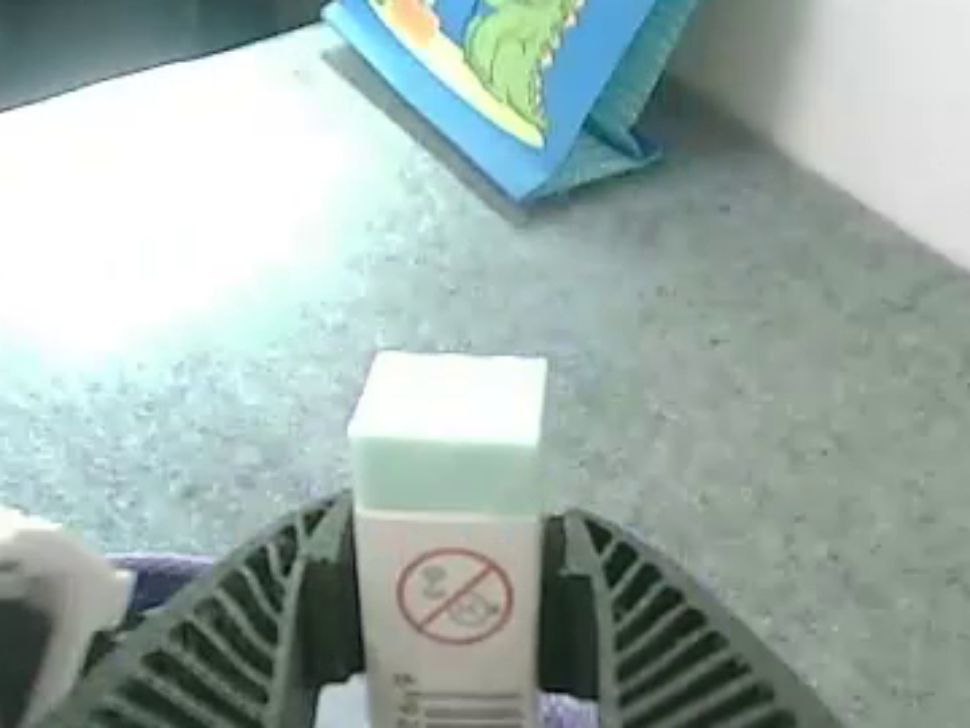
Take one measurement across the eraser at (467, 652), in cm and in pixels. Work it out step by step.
Real size ≈ 1.7 cm
Edge pixels: (363, 652), (536, 653)
Size in pixels = √((536 - 363)² + (653 - 652)²) = 173 px
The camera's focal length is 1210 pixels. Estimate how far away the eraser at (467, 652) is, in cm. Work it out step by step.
Depth = focal length · real size / size in pixels = 1210 · 1.7 / 173 = 11.9 cm
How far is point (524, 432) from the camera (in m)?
0.112
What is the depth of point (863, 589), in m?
0.399
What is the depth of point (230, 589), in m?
0.109
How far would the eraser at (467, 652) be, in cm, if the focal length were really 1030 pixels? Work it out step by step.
Depth = focal length · real size / size in pixels = 1030 · 1.7 / 173 = 10.1 cm
